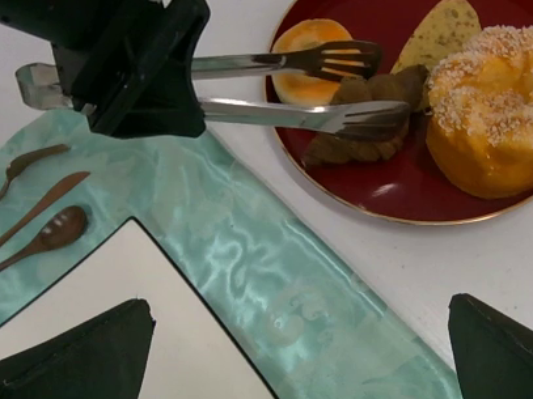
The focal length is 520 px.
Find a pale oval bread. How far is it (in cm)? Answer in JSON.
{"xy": [445, 30], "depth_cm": 45.4}
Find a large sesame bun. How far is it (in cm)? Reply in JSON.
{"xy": [504, 101], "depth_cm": 40.2}
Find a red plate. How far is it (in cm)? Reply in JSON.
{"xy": [419, 192], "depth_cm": 44.6}
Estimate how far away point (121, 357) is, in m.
0.128
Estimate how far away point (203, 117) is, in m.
0.347
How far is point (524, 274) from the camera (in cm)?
41.9
